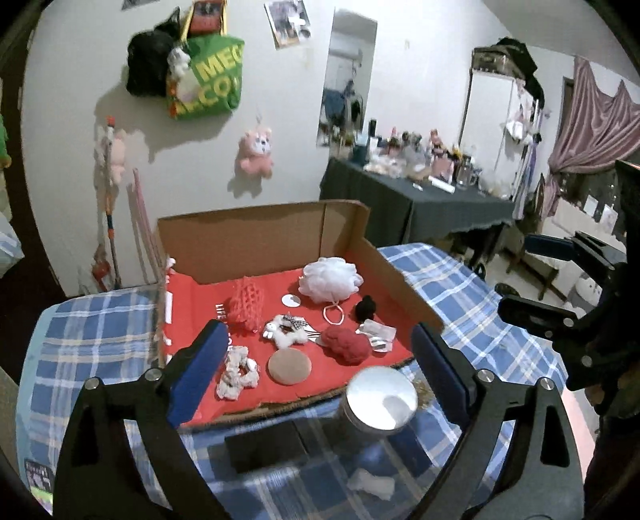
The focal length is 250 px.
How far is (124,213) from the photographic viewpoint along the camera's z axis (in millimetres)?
962

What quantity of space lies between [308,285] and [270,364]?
0.140m

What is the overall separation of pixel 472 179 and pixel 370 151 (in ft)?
2.153

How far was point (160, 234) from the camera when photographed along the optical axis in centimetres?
31.9

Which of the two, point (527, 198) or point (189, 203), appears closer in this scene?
point (189, 203)

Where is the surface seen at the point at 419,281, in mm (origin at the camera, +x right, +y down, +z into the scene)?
(208, 52, 476)

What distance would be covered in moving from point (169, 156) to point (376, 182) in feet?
3.183

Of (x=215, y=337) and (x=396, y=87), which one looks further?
(x=396, y=87)

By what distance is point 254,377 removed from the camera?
0.862 ft

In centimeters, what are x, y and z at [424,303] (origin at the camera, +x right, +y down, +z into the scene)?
(15.5, 6.9, 33.1)

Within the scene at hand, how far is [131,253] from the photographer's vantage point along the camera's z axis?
1090mm

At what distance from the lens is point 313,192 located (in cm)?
142.5

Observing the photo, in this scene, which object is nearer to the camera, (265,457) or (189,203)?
(265,457)

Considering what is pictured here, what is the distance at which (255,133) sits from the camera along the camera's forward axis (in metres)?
1.051

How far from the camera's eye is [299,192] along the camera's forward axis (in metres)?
1.387

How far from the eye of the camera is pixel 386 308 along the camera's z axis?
1.298 feet

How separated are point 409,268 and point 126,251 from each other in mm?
1374
